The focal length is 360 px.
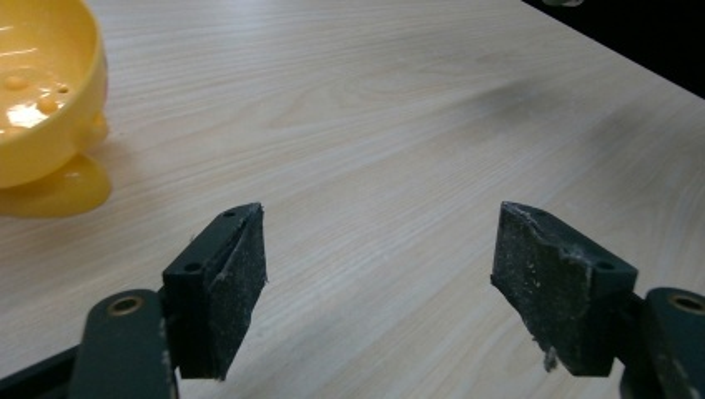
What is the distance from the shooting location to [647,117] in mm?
377

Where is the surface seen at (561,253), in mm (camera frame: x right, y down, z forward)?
(42, 11, 72)

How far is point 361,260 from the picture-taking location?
0.172 m

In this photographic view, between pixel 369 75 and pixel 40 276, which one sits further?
pixel 369 75

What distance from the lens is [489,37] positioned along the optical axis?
423mm

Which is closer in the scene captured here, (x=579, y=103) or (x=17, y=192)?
(x=17, y=192)

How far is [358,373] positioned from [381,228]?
0.240 ft

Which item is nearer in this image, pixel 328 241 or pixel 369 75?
pixel 328 241

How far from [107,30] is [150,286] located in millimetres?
205

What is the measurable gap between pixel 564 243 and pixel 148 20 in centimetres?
31.0

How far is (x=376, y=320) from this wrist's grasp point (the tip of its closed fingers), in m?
0.060

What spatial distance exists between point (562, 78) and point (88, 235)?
444 millimetres

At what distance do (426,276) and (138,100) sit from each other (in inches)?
7.45

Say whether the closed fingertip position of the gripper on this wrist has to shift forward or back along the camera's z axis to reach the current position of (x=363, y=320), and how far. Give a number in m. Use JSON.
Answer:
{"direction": "forward", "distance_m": 0.039}

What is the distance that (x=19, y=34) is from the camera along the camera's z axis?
0.545ft

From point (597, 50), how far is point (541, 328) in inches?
22.03

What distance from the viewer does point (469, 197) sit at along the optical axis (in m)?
0.222

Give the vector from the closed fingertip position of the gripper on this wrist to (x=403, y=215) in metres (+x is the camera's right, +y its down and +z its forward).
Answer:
(0.018, 0.001, 0.084)

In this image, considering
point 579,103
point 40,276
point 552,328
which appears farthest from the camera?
point 579,103

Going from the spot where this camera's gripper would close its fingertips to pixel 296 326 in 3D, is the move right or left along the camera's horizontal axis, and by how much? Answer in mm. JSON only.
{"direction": "left", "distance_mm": 32}

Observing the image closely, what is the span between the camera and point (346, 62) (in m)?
0.296

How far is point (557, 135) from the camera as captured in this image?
0.993 ft

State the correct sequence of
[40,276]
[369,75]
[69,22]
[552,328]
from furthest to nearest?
[369,75] > [69,22] > [40,276] > [552,328]

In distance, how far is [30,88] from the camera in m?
0.161

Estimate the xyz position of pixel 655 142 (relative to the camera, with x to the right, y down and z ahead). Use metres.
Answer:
(0.290, -0.055, 0.342)

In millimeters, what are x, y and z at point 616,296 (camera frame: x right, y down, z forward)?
(48, 18, 65)

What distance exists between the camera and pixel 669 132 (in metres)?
0.363
